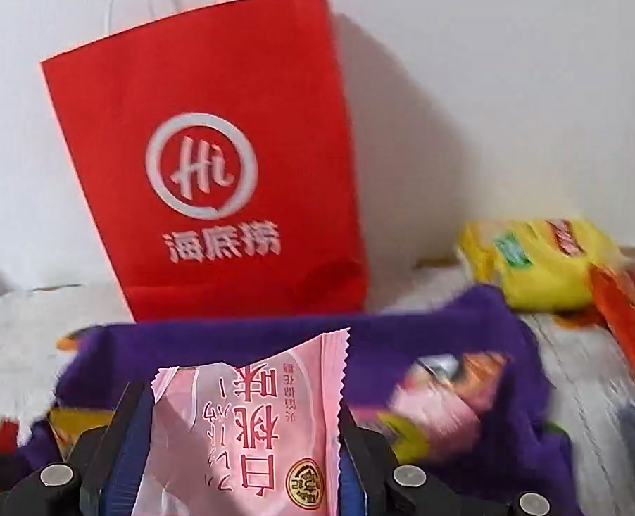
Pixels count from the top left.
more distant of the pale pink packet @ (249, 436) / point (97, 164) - Point (97, 164)
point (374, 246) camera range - 46.7 centimetres
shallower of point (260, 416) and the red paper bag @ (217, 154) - Point (260, 416)
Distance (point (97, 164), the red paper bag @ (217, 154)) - 10.3 centimetres
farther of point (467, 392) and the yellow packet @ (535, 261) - The yellow packet @ (535, 261)
